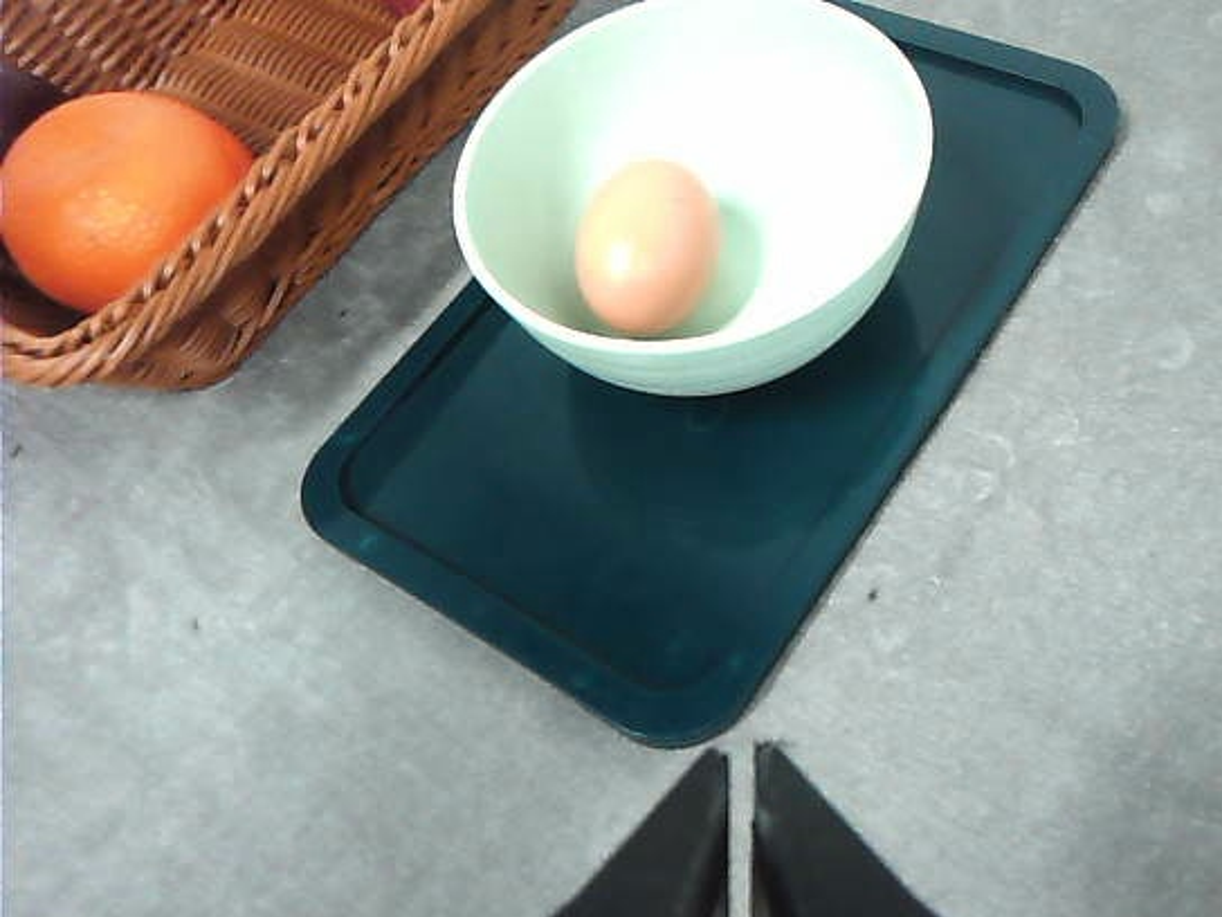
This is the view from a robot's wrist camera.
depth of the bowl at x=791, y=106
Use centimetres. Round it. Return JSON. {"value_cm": 32}
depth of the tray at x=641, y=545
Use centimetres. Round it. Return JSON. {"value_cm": 30}
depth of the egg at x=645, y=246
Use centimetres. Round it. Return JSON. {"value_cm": 29}
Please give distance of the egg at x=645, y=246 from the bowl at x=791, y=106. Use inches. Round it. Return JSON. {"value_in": 3}
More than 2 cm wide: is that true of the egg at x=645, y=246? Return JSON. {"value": true}
